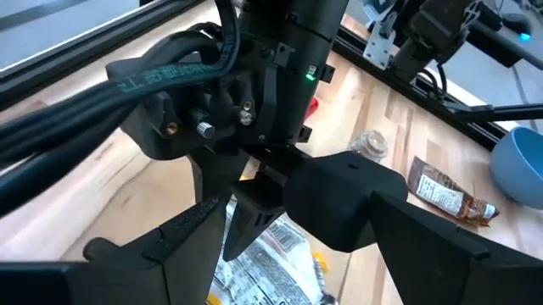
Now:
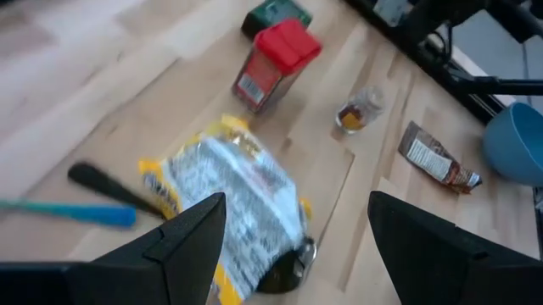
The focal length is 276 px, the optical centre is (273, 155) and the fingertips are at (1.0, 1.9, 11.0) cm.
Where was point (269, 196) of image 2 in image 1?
[283, 255]
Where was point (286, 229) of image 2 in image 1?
[303, 289]
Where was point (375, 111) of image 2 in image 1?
[378, 155]
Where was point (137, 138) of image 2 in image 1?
[150, 206]
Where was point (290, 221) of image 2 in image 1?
[307, 281]
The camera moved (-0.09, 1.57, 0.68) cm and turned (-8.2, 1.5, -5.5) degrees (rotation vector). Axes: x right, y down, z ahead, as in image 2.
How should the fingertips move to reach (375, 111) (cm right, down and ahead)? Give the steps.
Same point in image 1: (378, 155)
Lens distortion: small
With the camera's turn undone = (378, 155) rotated by (8.2, -1.5, 5.5) degrees = (372, 125)
Parallax in y = 125 - 111 = 14 px
Pixels from centre = 125 - 155 = -30 px
Depth = (focal length × move down - pixels from centre × move ahead) / parallax = (276 × 1.57 - (-30) × 0.68) / 14 = (433.32 - (-20.4)) / 14 = 453.72 / 14 = 32.4 cm
Right of the camera = (x - centre x) × depth / focal length = (375 - 273) × 32.4 / 276 = 12.0 cm
Down from the camera = (y - centre y) × depth / focal length = (111 - 155) × 32.4 / 276 = -5.2 cm
From the fingertips = (right, down, depth) - fingertips = (12.0, -5.2, 32.4) - (1.0, 1.9, 11.0) = (11.0, -7.1, 21.4) cm
Between the fingers? no
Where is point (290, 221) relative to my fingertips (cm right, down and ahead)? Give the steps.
Same point in image 1: (307, 281)
Lens distortion: small
With the camera's turn undone = (307, 281) rotated by (8.2, -1.5, 5.5) degrees = (288, 238)
Parallax in y = 238 - 221 = 17 px
Pixels from centre = 238 - 155 = 83 px
Depth = (focal length × move down - pixels from centre × move ahead) / parallax = (276 × 1.57 - 83 × 0.68) / 17 = (433.32 - 56.44) / 17 = 376.88 / 17 = 22.2 cm
Right of the camera = (x - centre x) × depth / focal length = (290 - 273) × 22.2 / 276 = 1.4 cm
Down from the camera = (y - centre y) × depth / focal length = (221 - 155) × 22.2 / 276 = 5.3 cm
From the fingertips = (right, down, depth) - fingertips = (1.4, 5.3, 22.2) - (1.0, 1.9, 11.0) = (0.4, 3.4, 11.2) cm
Between the fingers? no
